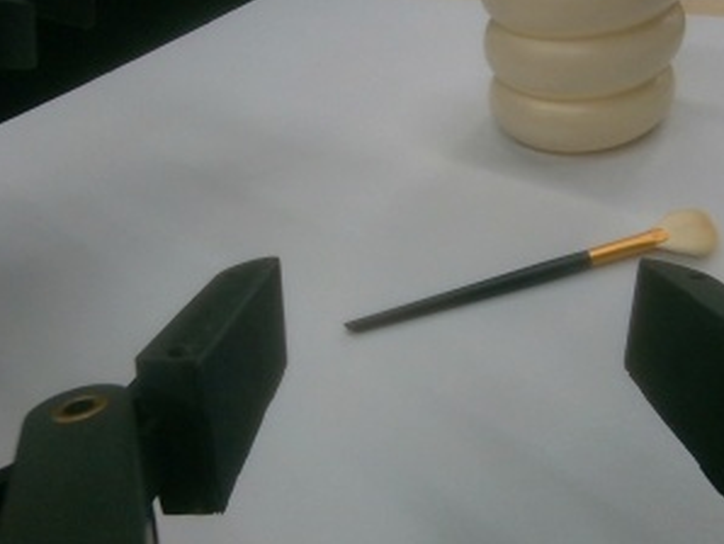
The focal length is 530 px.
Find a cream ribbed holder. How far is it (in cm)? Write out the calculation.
Pixel: (584, 27)
Edge pixels: (487, 57), (671, 57)
Apparent size = 671 - 487 = 184 px
Actual size ~ 9.1 cm
Depth = focal length * actual size / apparent size = 530 * 9.1 / 184 = 26.2 cm
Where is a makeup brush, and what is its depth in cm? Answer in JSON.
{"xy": [681, 234], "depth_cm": 22.6}
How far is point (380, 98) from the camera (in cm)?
38.9
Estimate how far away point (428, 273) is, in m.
0.249
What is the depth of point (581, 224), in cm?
25.2
